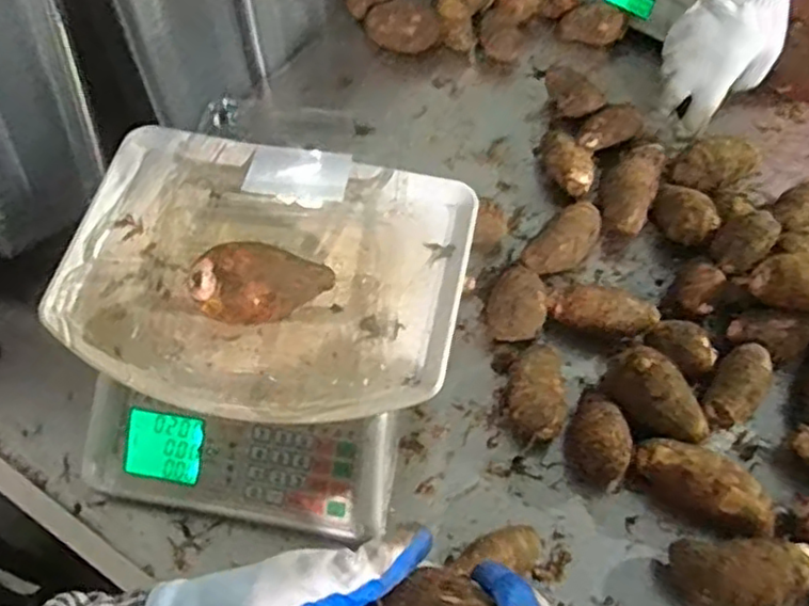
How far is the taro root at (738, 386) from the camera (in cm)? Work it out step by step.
Endpoints: (758, 343), (716, 428)
True span ~ 8.1 cm
Span in the image = sqrt((758 - 716)**2 + (428 - 343)**2) = 95 px
Focal length ~ 710 px
Distance = focal length * true span / span in the image = 710 * 8.1 / 95 = 60.5 cm
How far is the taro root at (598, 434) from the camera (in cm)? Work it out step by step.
Endpoints: (598, 391), (598, 490)
True span ~ 8.3 cm
Span in the image = 490 - 391 = 99 px
Distance = focal length * true span / span in the image = 710 * 8.3 / 99 = 59.5 cm
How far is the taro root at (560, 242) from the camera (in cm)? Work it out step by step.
Endpoints: (596, 207), (534, 272)
True span ~ 8.5 cm
Span in the image = sqrt((596 - 534)**2 + (272 - 207)**2) = 90 px
Distance = focal length * true span / span in the image = 710 * 8.5 / 90 = 67.1 cm
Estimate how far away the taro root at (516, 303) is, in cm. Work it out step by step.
Endpoints: (516, 264), (515, 342)
True span ~ 7.1 cm
Span in the image = sqrt((516 - 515)**2 + (342 - 264)**2) = 78 px
Distance = focal length * true span / span in the image = 710 * 7.1 / 78 = 64.6 cm
